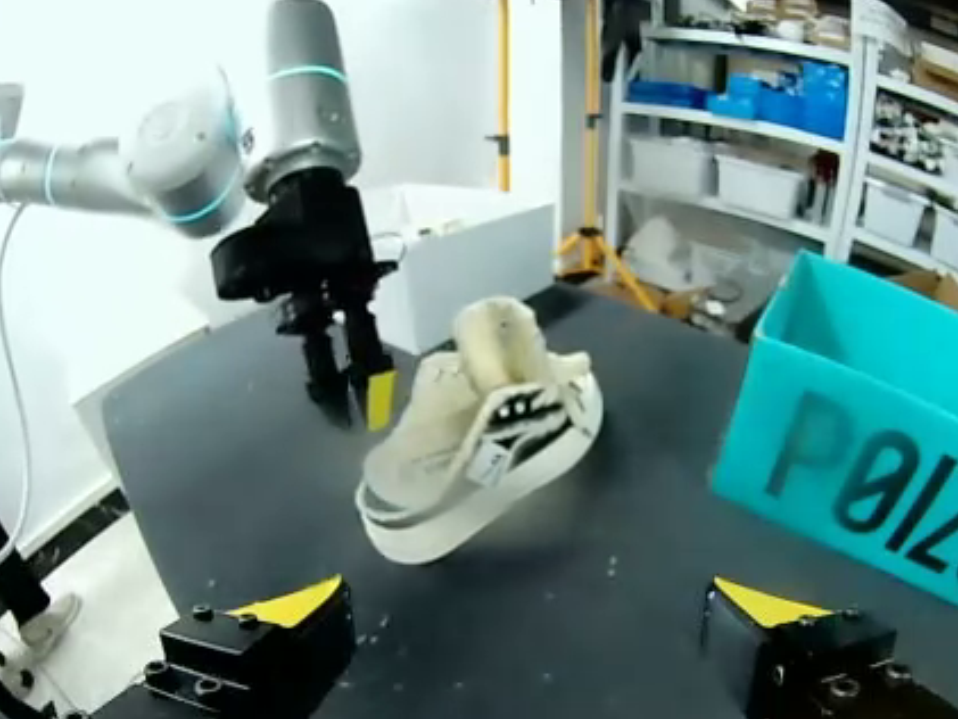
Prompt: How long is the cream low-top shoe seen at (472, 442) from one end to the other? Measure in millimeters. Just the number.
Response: 206

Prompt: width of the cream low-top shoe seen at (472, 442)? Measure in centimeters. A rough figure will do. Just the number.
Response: 13

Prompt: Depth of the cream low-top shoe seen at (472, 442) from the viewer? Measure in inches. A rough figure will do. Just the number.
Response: 13

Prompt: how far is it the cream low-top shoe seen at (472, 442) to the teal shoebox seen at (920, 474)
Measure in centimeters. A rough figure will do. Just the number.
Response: 33

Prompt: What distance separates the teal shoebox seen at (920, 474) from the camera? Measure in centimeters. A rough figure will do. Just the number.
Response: 26

